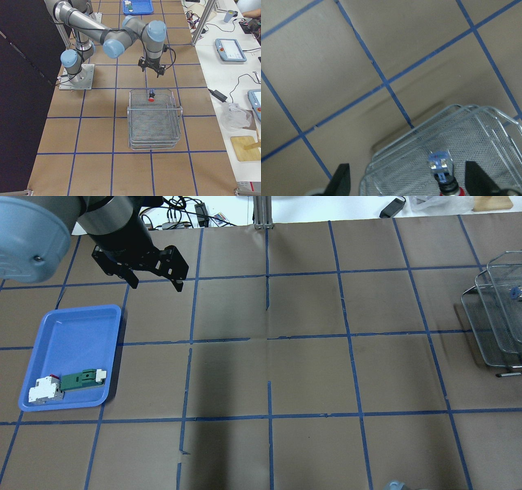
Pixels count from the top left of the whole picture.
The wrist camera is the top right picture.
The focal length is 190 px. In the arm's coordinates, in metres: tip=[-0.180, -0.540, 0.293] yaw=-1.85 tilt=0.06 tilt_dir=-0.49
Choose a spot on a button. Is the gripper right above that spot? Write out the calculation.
Button: pixel (442, 174)
Going straight down, the gripper lands at: (396, 117)
Offset right in the image ≈ 0.078 m
Offset up in the image ≈ -0.083 m
Image right, in the arm's axes = (cos(yaw), sin(yaw)) = (cos(-1.85), sin(-1.85)) = (-0.276, -0.961)
Image up, in the arm's axes = (-sin(yaw), cos(yaw)) = (0.961, -0.276)
Move = offset right × image right + offset up × image up = 0.078 × (-0.276, -0.961) + (-0.083) × (0.961, -0.276) = (-0.101, -0.052) m
Target = tip + move = (-0.180, -0.540) + (-0.101, -0.052) = (-0.281, -0.592) m
Distance to move = √((-0.101)² + (-0.052)²) = 0.114 m
Lined up (within 0.02 m)? 0.114 ≥ 0.02, so no
